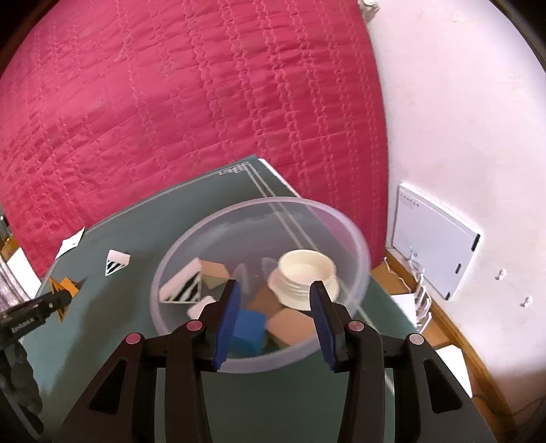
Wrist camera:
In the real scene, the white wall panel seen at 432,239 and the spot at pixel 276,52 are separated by 31.9 in, point to point.
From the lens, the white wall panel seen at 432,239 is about 24.2 in away.
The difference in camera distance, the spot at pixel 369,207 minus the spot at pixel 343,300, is 24.6 in.
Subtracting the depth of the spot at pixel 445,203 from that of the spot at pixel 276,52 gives -3.2 in.
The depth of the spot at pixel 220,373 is 5.7 in.
